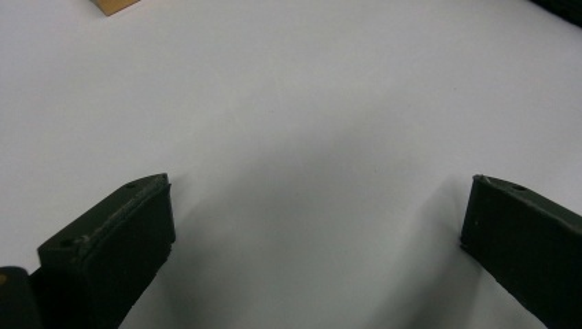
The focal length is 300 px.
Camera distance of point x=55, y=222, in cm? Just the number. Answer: 11
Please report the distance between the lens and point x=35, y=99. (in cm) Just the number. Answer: 13
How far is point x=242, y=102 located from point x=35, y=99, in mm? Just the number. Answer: 91
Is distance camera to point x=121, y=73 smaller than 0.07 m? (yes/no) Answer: No.
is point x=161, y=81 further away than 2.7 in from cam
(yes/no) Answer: Yes.
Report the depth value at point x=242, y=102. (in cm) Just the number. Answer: 13
